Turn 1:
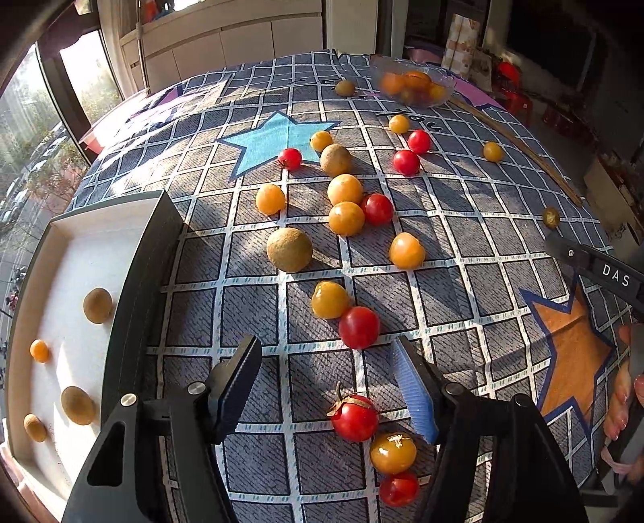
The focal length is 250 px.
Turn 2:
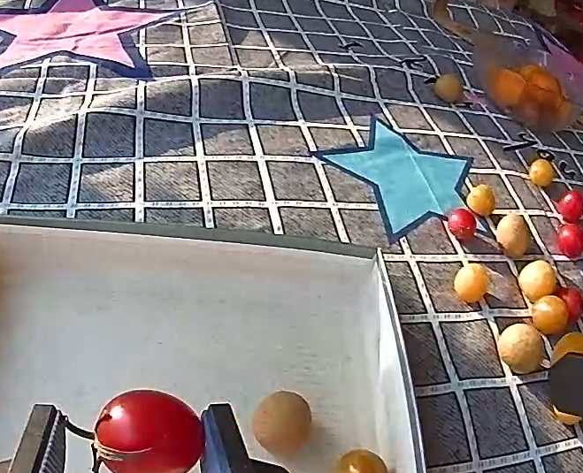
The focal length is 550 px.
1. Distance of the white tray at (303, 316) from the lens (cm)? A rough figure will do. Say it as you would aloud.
Twenty-seven centimetres.
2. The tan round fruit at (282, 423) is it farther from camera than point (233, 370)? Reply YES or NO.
NO.
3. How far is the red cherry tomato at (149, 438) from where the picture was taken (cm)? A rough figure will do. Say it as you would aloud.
Ten centimetres.
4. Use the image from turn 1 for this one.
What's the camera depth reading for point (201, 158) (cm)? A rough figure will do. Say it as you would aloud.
Twenty-one centimetres.
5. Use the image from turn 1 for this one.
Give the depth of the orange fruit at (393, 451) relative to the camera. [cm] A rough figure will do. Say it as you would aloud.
Nine centimetres.
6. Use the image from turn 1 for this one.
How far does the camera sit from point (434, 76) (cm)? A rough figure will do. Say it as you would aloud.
Twenty-six centimetres.
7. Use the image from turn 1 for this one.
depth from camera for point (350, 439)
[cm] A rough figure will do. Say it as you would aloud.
Ten centimetres.
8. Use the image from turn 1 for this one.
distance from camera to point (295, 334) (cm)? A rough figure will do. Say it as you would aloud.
Thirteen centimetres.
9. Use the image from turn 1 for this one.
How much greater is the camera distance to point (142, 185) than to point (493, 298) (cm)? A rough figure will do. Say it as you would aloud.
Six centimetres.
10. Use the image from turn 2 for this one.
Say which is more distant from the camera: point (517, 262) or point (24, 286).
Point (517, 262).
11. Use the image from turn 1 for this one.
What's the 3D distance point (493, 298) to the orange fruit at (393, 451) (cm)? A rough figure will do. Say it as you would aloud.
Twelve centimetres.
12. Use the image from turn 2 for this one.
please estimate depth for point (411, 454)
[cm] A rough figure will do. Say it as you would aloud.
Twenty centimetres.
